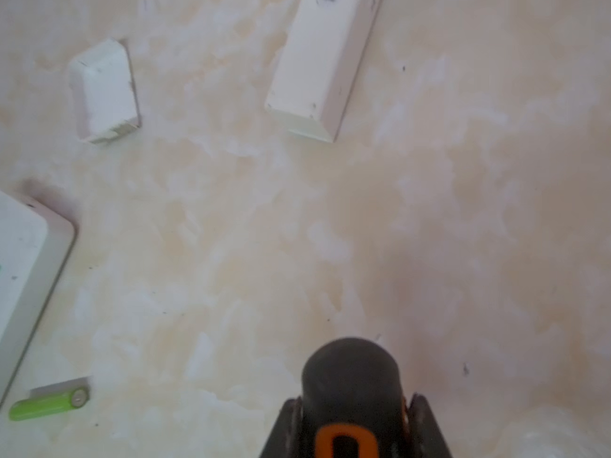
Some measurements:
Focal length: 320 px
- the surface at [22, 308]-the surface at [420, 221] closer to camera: the surface at [420, 221]
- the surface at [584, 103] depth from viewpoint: 12 cm
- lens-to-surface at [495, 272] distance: 13 cm
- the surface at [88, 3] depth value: 24 cm
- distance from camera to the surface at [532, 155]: 13 cm
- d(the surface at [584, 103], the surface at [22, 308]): 30 cm
